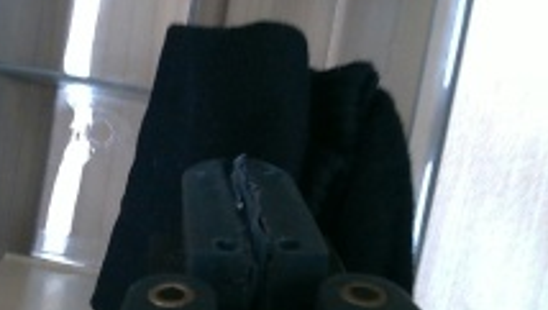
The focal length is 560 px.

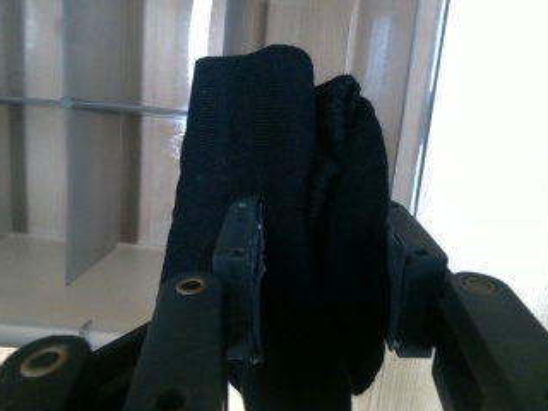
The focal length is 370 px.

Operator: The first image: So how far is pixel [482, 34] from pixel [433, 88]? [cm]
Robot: 10.4
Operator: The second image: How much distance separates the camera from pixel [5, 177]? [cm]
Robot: 19.3
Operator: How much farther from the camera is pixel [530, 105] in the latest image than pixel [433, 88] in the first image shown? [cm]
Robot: 4.6
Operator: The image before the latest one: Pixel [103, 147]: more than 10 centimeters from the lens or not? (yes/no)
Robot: yes
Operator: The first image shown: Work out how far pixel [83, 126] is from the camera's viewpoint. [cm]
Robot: 21.2
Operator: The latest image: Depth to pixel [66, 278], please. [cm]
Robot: 15.3
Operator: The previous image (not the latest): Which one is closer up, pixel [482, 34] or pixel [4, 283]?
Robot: pixel [4, 283]
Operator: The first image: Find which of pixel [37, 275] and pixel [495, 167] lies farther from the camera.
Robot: pixel [495, 167]
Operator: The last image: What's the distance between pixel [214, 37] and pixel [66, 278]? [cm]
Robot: 13.2
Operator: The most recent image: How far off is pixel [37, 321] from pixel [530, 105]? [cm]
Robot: 24.2
